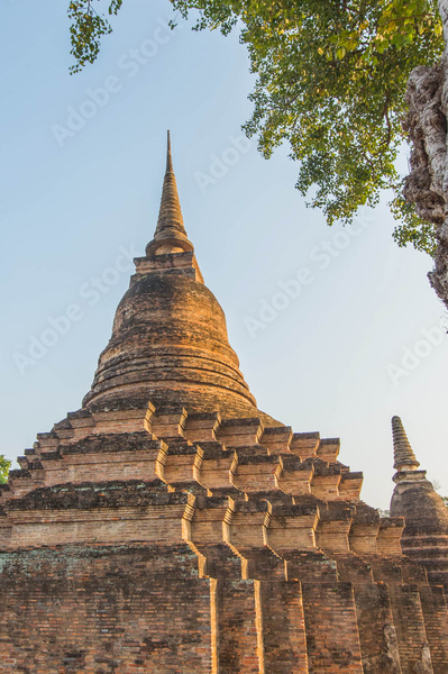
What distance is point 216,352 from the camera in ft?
52.2

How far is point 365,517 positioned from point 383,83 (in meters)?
8.89

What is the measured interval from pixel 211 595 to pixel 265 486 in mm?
3739

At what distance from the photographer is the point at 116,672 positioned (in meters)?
9.14

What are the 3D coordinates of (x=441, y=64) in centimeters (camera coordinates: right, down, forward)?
(172, -217, 496)

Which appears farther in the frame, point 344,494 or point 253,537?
point 344,494

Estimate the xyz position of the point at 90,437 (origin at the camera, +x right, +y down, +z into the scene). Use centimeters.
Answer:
(-260, 193, 1181)

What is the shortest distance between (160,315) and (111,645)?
27.9 ft

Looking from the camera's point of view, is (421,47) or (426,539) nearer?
(421,47)

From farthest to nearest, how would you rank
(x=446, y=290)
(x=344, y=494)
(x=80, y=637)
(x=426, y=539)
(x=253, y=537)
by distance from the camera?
(x=426, y=539), (x=344, y=494), (x=253, y=537), (x=80, y=637), (x=446, y=290)

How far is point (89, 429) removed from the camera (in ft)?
41.6

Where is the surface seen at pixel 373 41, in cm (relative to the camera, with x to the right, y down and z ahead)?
(203, -406, 847)

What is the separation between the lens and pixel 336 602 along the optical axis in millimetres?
11078

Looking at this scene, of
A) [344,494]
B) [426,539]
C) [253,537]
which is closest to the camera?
[253,537]

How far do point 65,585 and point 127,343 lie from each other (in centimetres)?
702

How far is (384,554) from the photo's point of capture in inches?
559

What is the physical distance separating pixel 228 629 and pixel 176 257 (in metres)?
11.1

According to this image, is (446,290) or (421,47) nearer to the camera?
(446,290)

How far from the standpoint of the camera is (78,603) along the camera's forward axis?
9.57m

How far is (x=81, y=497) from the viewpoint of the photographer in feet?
34.6

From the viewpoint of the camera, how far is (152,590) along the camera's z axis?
940 centimetres

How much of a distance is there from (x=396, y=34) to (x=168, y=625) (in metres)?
8.44

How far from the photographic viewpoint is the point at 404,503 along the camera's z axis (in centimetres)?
2455
